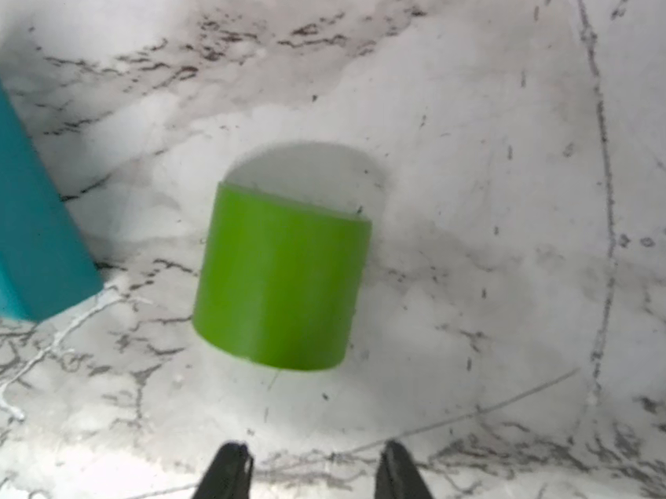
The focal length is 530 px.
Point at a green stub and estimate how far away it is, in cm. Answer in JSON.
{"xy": [282, 267], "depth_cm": 10.2}
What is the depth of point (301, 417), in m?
0.122
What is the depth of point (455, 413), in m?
0.118
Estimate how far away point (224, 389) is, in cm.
12.3
